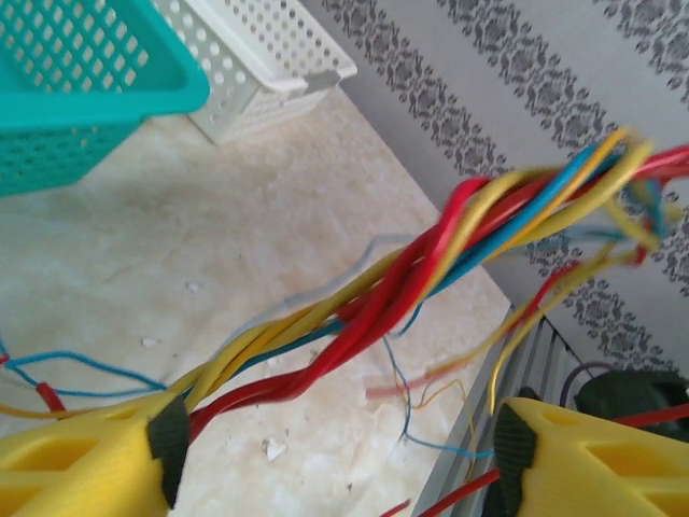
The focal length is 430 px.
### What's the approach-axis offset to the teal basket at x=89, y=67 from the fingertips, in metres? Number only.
0.207

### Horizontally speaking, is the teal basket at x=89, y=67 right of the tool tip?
No.

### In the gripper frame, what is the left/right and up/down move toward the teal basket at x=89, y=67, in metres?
0.151 to the left, 0.067 up

